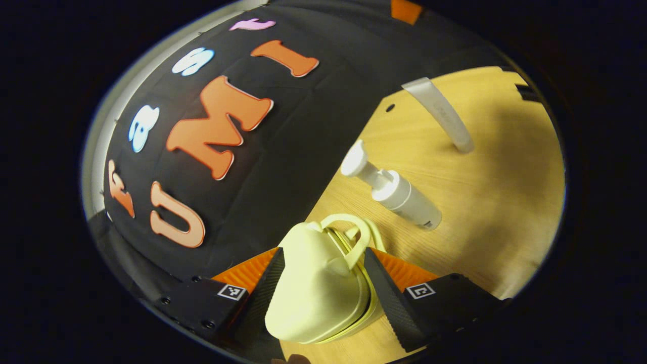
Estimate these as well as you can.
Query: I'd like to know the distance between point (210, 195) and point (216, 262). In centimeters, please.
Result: 40.9
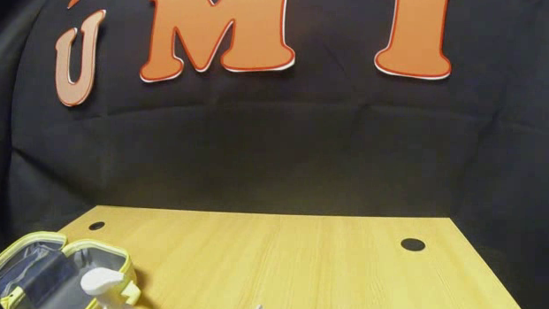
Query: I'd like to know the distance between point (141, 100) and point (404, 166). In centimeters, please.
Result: 66.8
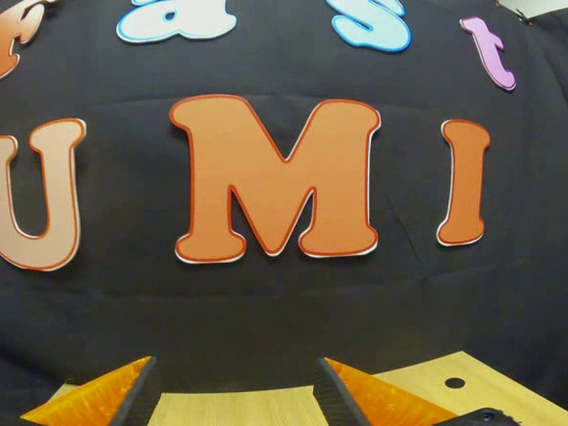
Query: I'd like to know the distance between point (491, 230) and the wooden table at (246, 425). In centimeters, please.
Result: 60.5
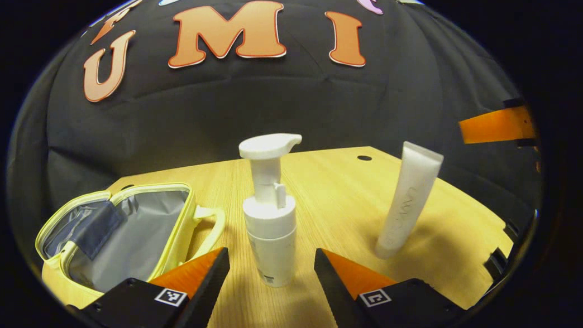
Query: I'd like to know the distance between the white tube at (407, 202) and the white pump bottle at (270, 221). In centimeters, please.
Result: 15.4
